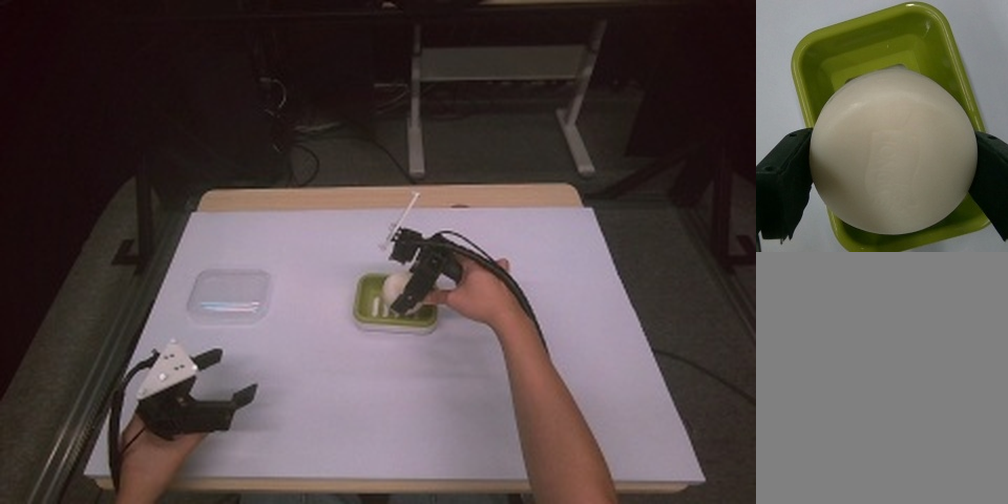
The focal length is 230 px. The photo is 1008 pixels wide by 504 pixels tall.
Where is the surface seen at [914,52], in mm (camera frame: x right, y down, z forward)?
(20, -47, 149)

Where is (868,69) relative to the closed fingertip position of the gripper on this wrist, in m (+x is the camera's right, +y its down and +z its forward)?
(-0.010, -0.044, 0.038)

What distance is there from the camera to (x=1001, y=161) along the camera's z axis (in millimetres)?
76

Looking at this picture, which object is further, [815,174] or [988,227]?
[988,227]

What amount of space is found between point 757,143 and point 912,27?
13.1 centimetres

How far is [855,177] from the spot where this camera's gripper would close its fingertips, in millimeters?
38

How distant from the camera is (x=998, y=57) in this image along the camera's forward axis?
16.2 cm

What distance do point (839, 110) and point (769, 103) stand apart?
0.364ft

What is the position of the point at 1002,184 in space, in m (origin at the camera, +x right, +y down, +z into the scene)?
(0.038, 0.019, 0.075)

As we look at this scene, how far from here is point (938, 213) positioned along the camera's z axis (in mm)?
82

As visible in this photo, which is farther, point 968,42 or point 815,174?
point 968,42

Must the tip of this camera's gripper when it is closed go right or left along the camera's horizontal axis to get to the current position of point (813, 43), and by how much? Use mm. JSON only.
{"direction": "left", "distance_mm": 40}

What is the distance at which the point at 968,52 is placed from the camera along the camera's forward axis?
0.532 feet

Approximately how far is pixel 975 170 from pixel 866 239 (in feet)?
0.24

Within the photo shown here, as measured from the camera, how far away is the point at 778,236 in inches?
2.68

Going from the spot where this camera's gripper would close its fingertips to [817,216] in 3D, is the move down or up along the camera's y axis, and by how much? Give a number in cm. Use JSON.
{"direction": "down", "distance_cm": 5.6}

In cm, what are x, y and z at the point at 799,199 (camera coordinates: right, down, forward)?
(-2.9, 2.5, 7.7)

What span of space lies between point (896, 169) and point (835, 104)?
0.03m

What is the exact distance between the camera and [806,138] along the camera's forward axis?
86 millimetres

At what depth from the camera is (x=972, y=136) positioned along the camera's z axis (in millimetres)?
83

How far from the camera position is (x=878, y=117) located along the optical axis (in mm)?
73

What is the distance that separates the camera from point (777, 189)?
63mm

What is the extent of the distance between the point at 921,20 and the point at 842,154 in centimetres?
9.6

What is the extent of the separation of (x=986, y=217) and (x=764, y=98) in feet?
0.52

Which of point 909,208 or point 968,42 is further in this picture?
point 968,42
